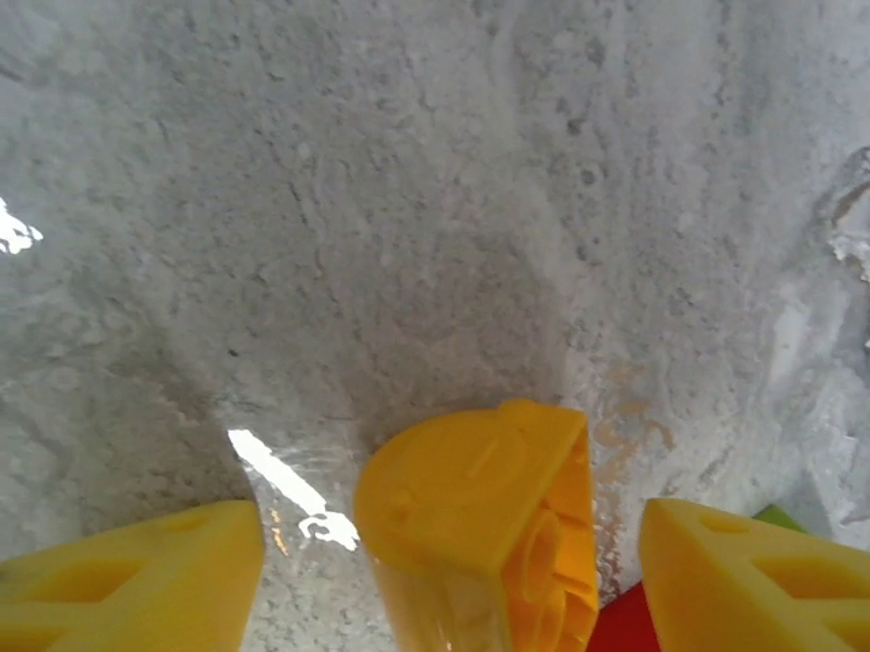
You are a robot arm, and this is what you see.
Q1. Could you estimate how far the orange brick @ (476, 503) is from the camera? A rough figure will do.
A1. 7 cm

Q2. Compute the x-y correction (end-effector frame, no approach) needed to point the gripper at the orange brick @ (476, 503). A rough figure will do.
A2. right by 0 cm, then up by 2 cm

